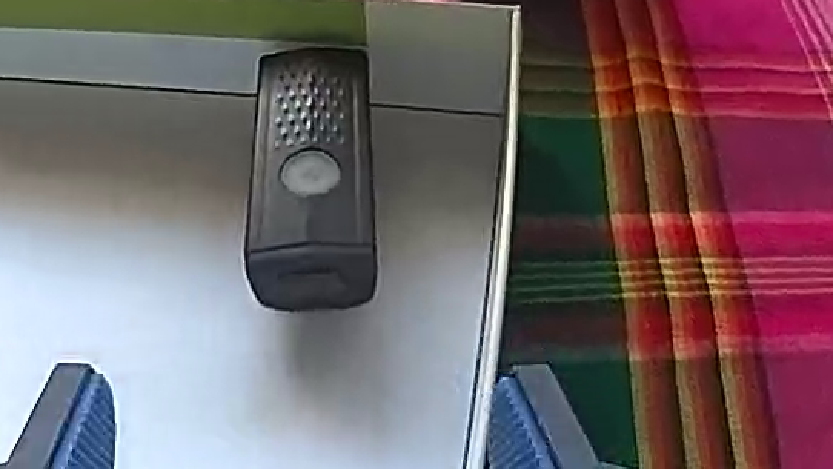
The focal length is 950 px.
Input: In the real world, how wide is the black remote near <312, 191>? Use cm. Leave out the unit.
Output: 2.6
Input: Which one is more in the foreground, the black remote near <312, 191> or the box near <56, 205>?
Output: black remote
